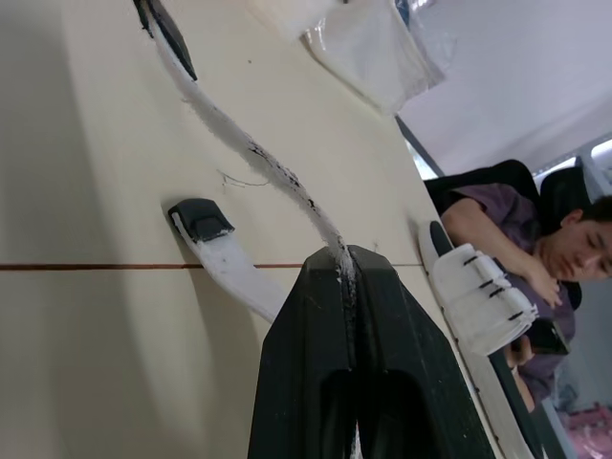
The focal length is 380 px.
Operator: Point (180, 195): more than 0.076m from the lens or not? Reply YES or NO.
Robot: YES
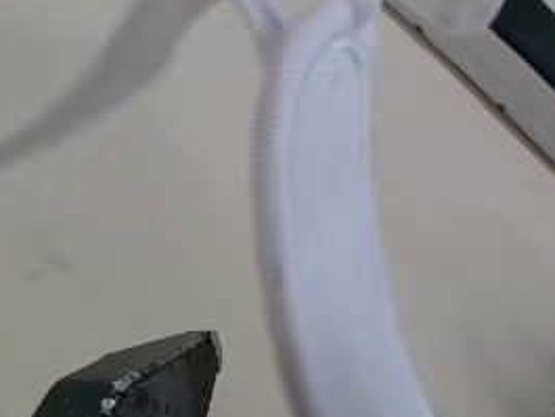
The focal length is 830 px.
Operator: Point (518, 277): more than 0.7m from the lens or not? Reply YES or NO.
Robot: NO
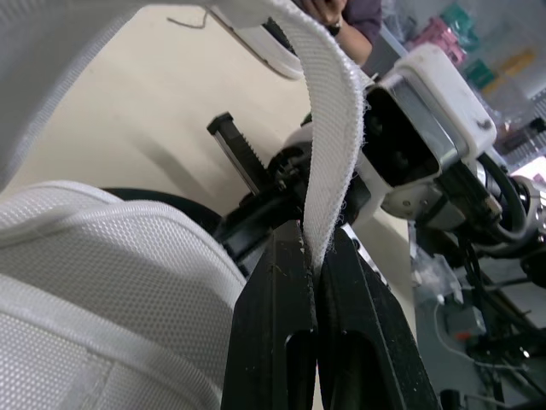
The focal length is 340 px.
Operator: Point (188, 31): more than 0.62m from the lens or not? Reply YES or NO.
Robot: NO
